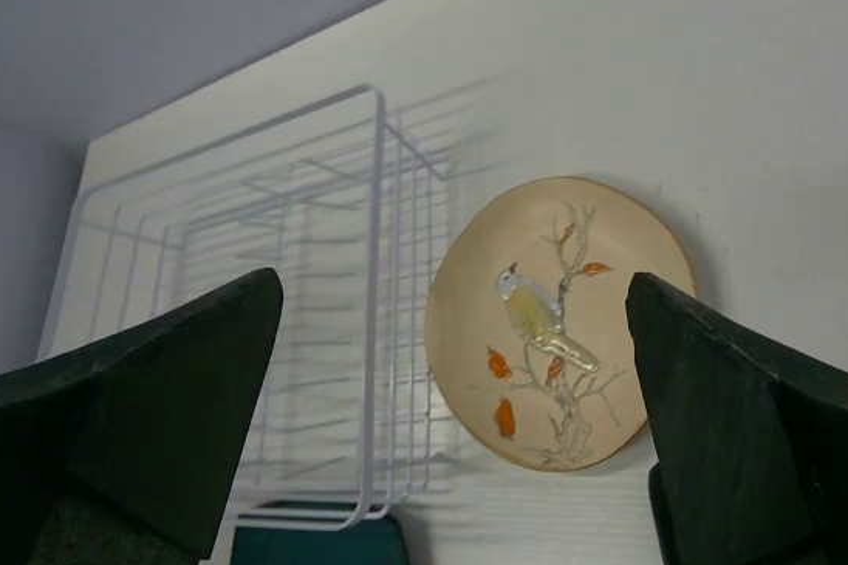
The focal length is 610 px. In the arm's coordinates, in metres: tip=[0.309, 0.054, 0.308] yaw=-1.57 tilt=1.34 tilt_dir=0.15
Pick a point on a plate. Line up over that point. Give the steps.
Plate: at (528, 333)
Spot straight below the gripper: (712, 402)
Offset right in the image ≈ -0.123 m
Offset up in the image ≈ 0.056 m
Image right, in the arm's axes = (cos(yaw), sin(yaw)) = (cos(-1.57), sin(-1.57)) = (0.001, -1.000)
Image up, in the arm's axes = (-sin(yaw), cos(yaw)) = (1.000, 0.001)
Move = offset right × image right + offset up × image up = -0.123 × (0.001, -1.000) + 0.056 × (1.000, 0.001) = (0.056, 0.123) m
New position = tip + move = (0.309, 0.054) + (0.056, 0.123) = (0.365, 0.177) m
Distance to move = √(0.056² + 0.123²) = 0.135 m
Lined up before moving (within 0.02 m)? 0.135 ≥ 0.02, so no
